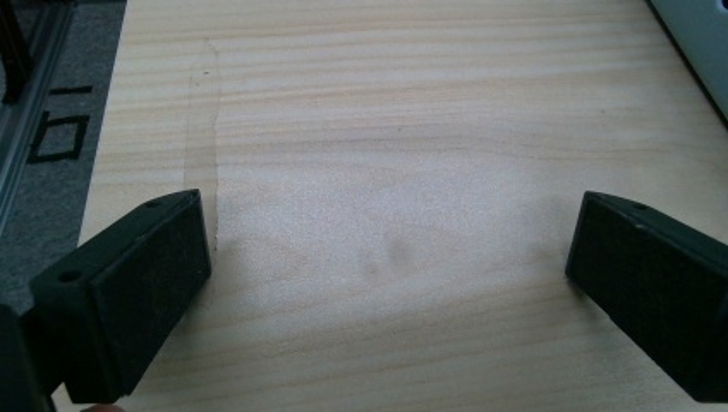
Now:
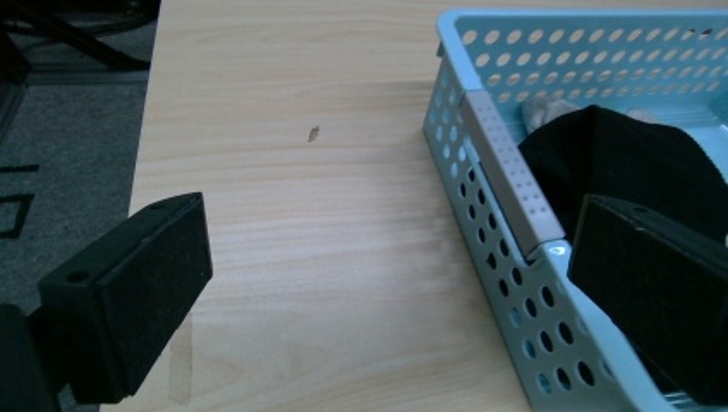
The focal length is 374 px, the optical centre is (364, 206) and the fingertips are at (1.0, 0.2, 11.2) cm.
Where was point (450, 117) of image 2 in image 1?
out of view
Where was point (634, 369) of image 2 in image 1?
out of view
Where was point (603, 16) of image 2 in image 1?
out of view
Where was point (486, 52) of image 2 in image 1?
out of view
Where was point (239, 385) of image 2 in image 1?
[298, 282]
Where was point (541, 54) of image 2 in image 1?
out of view
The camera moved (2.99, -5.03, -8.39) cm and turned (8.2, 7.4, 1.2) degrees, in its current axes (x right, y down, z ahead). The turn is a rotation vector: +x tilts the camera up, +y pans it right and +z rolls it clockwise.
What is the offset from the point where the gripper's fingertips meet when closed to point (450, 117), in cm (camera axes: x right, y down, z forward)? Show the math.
Same point in image 1: out of view, so can't triangulate
Estimated depth: about 22.0 cm
Right of the camera = (x - centre x) * depth / focal length = (450 - 364) * 22.0 / 374 = 5.1 cm
Down from the camera = (y - centre y) * depth / focal length = (117 - 206) * 22.0 / 374 = -5.2 cm
From the fingertips = (right, down, depth) - fingertips = (5.1, -5.2, 22.0) - (1.0, 0.2, 11.2) = (4.1, -5.4, 10.8) cm
Between the fingers? no
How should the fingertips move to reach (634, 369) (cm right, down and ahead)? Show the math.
Same point in image 1: out of view, so can't triangulate
Estimated depth: about 11.7 cm
Right of the camera: about 8.6 cm
Down from the camera: about 5.2 cm
From the fingertips = (right, down, depth) - fingertips = (8.6, 5.2, 11.7) - (1.0, 0.2, 11.2) = (7.6, 5.0, 0.5) cm
Between the fingers? no
